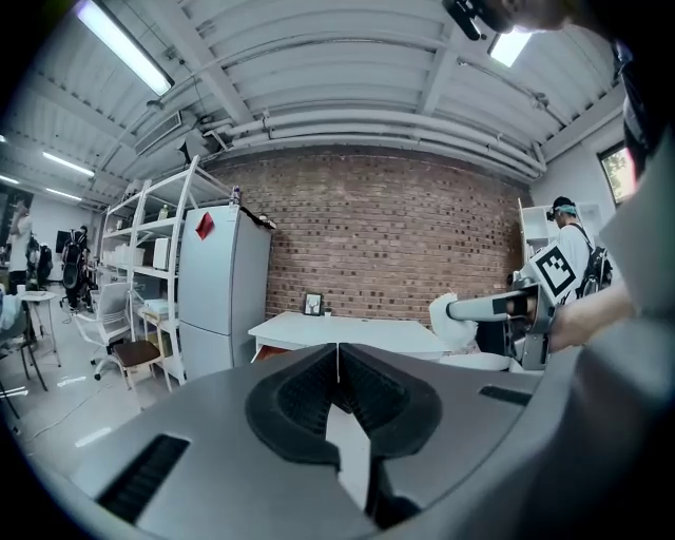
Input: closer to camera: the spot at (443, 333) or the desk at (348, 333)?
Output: The spot at (443, 333)
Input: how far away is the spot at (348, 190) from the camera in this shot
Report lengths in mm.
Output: Approximately 1492 mm
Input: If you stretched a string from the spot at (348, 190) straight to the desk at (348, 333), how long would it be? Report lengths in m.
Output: Approximately 1.304 m
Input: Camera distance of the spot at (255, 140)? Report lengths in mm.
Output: Approximately 1345 mm
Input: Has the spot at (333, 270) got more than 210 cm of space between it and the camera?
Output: Nope
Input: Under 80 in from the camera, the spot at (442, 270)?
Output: Yep
